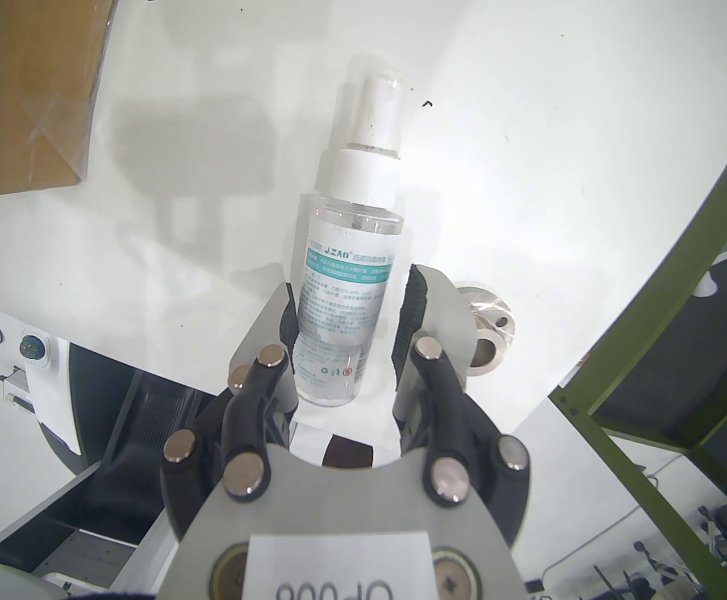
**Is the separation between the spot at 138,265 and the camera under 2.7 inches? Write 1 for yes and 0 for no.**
0

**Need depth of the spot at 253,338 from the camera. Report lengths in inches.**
About 3.7 inches from the camera.

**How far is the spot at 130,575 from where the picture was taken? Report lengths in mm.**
About 373 millimeters from the camera.

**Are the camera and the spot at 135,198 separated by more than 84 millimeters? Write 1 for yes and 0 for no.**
1

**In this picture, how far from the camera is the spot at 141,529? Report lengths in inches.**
21.4 inches from the camera.

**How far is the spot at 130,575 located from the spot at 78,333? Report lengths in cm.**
About 49.2 centimeters.

